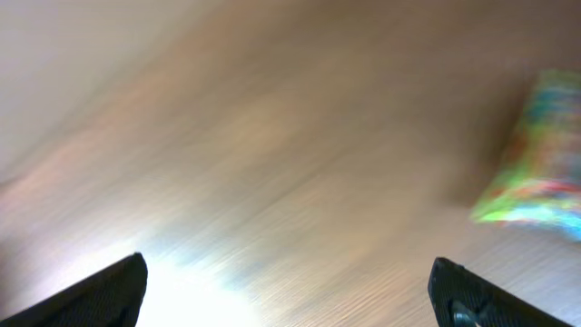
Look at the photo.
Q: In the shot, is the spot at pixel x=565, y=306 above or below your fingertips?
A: Below
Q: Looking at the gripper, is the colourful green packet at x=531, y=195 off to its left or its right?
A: Right
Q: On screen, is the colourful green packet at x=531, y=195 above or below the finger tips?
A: Above
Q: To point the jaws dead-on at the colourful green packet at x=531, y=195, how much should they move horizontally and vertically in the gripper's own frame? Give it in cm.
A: 19.8 cm to the right, 5.2 cm down
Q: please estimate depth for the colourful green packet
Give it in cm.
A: 23.7 cm
